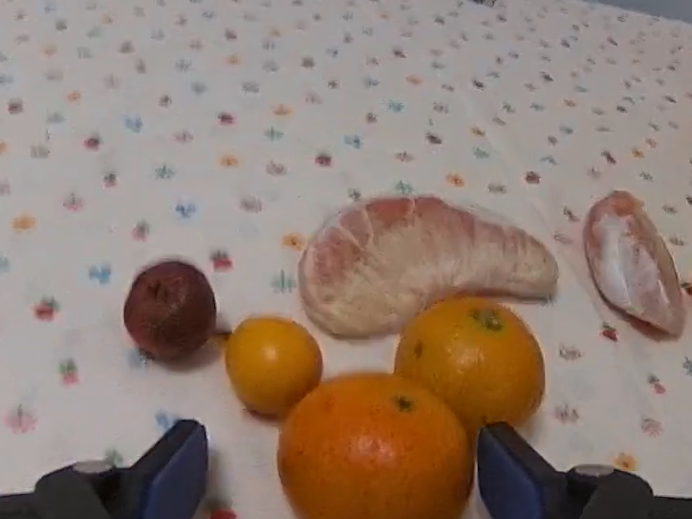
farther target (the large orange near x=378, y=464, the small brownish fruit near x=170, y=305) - the small brownish fruit
